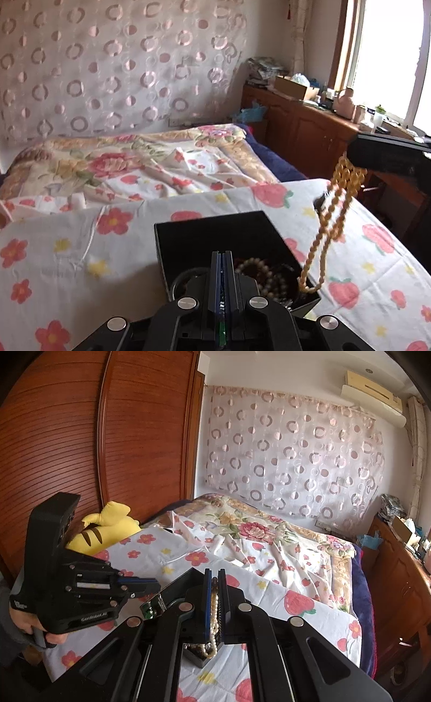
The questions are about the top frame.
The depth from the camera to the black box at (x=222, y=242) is twenty-five centimetres.
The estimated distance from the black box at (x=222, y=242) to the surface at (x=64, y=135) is one hundred ninety-seven centimetres.
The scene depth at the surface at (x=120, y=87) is one hundred sixty-nine centimetres.
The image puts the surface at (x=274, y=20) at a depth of one hundred eighty-nine centimetres.
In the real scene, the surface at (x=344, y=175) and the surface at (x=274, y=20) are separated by two hundred forty-five centimetres, point to point.
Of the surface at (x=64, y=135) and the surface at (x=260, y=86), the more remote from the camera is the surface at (x=260, y=86).
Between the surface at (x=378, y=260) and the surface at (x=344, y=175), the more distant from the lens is the surface at (x=378, y=260).
